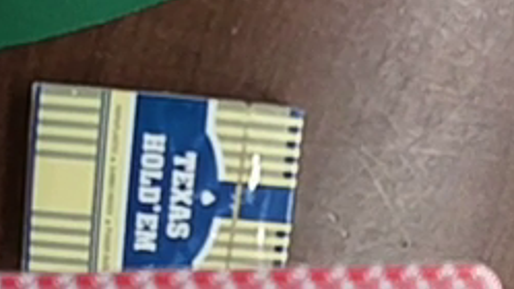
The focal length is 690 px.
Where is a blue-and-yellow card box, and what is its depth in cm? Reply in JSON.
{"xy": [145, 180], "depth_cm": 22.9}
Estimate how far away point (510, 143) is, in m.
0.256
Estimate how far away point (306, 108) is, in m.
0.249
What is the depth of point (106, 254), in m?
0.232
